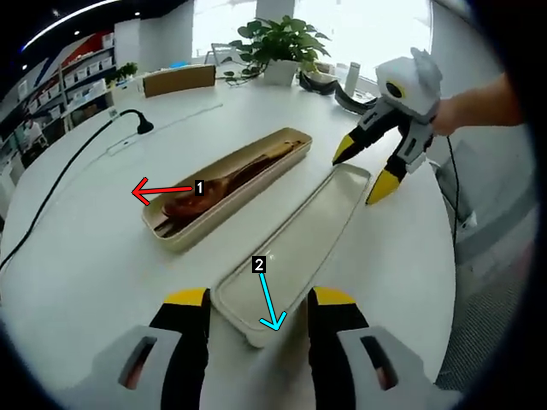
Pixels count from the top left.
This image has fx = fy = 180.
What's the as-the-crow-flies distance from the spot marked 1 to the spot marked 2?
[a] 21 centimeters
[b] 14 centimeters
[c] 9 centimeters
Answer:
a
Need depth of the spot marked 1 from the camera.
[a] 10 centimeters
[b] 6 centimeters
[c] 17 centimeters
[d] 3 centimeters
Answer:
c
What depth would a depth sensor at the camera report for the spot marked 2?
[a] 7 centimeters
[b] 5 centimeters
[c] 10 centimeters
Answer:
c
